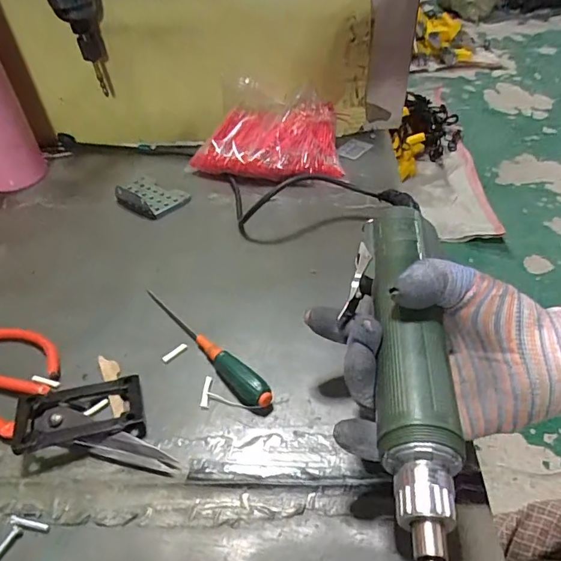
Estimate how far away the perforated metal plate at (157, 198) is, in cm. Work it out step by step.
Edge pixels: (117, 185), (177, 208)
True size ≈ 6.6 cm
Size in pixels = √((177 - 117)² + (208 - 185)²) = 64 px
Focal length ≈ 470 px
Depth = focal length · true size / size in pixels = 470 · 6.6 / 64 = 48.5 cm
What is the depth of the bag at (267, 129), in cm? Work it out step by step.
Edge pixels: (191, 158), (343, 173)
True size ≈ 16.6 cm
Size in pixels = √((343 - 191)² + (173 - 158)²) = 153 px
Depth = focal length · true size / size in pixels = 470 · 16.6 / 153 = 51.0 cm
